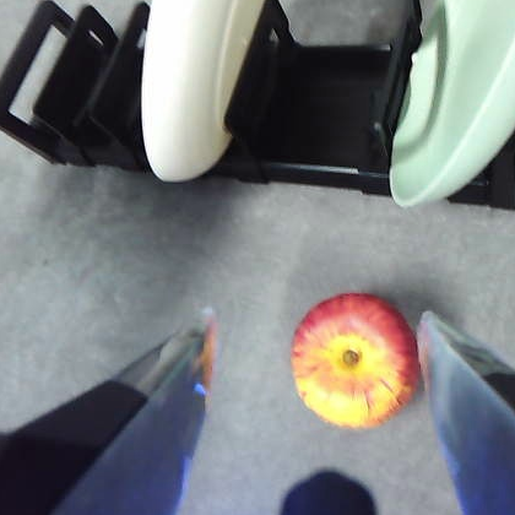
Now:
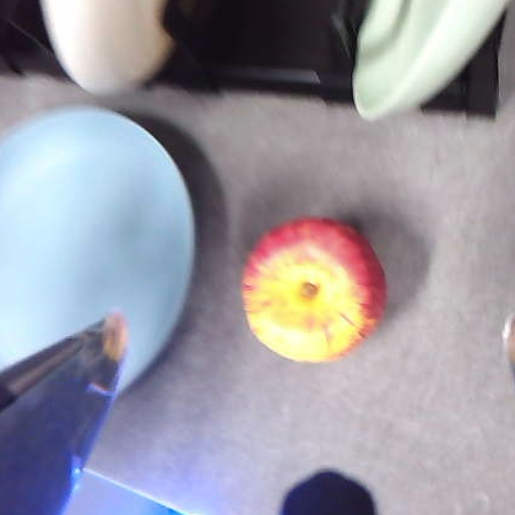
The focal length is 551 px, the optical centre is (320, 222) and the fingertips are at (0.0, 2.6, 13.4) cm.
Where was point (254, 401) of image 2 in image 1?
[293, 470]
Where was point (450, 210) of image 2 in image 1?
[477, 291]
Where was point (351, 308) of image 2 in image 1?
[389, 375]
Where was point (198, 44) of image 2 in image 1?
[253, 141]
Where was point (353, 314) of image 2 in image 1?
[392, 381]
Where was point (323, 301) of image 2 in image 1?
[364, 368]
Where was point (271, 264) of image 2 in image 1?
[318, 332]
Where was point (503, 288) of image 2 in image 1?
out of view
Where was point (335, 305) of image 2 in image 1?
[375, 372]
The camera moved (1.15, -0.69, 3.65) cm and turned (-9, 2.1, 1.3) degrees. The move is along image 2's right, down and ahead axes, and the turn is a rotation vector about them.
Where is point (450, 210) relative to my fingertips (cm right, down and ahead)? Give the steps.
Match in image 1: (477, 291)
Lens distortion: small
With the camera's turn undone = (477, 291) rotated by (9, -2.1, -1.3) degrees = (455, 201)
Disparity in y = 201 - 210 = -9 px, too small to triangulate
Depth by eye: about 30.4 cm
Right of the camera = (x - centre x) * depth / focal length = (450 - 320) * 30.4 / 551 = 7.2 cm
Down from the camera = (y - centre y) * depth / focal length = (210 - 222) * 30.4 / 551 = -0.7 cm
Offset = (right, down, depth) - fingertips = (7.2, -0.7, 30.4) - (0.0, 2.6, 13.4) = (7.2, -3.3, 17.0) cm
Between the fingers? no
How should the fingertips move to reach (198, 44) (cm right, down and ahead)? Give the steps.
Match in image 1: (253, 141)
Lens distortion: small
With the camera's turn undone = (253, 141) rotated by (9, -2.1, -1.3) degrees = (227, 51)
Disparity in x = 227 - 198 = 29 px
Pixels from centre = 227 - 320 = -93 px
Depth = (focal length * move right - pixels from centre * move ahead) / disparity = (551 * 1.15 - (-93) * 3.65) / 29 = (633.65 - (-339.45)) / 29 = 973.1 / 29 = 33.6 cm
Right of the camera = (x - centre x) * depth / focal length = (198 - 320) * 33.6 / 551 = -7.4 cm
Down from the camera = (y - centre y) * depth / focal length = (44 - 222) * 33.6 / 551 = -10.9 cm
Offset = (right, down, depth) - fingertips = (-7.4, -10.9, 33.6) - (0.0, 2.6, 13.4) = (-7.4, -13.5, 20.2) cm
Between the fingers? no
